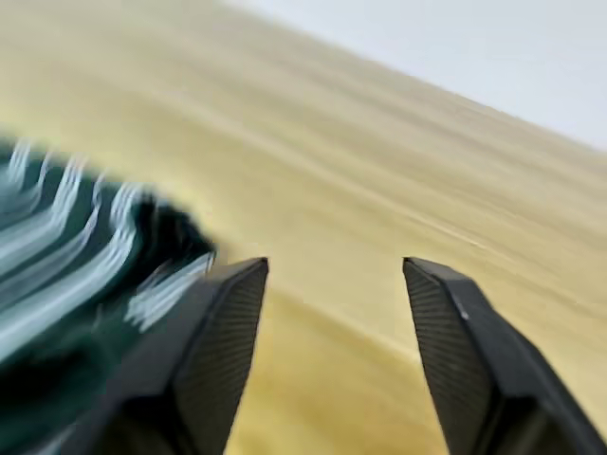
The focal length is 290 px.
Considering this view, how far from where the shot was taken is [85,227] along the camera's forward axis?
0.580 feet

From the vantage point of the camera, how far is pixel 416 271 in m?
0.090

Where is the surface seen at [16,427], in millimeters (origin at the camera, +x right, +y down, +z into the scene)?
(-121, 75, 114)

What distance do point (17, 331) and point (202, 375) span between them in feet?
0.451

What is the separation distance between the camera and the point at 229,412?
7.7cm

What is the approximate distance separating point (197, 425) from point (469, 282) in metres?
0.072

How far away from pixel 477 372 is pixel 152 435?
0.066 meters

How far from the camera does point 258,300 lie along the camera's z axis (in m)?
0.095

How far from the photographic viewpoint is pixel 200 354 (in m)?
0.062

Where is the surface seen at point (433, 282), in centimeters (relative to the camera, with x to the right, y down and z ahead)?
(3.3, 1.0, 7.7)

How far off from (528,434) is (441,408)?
0.086 feet

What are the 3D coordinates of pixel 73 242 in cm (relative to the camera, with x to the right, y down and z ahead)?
(-14.1, -0.2, 17.1)

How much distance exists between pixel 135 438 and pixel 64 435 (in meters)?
0.103

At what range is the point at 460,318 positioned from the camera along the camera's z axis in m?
0.064

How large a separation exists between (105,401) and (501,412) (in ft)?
0.236

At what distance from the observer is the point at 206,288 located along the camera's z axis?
73 millimetres

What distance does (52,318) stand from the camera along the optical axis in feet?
0.469

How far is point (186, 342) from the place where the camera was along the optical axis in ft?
0.200
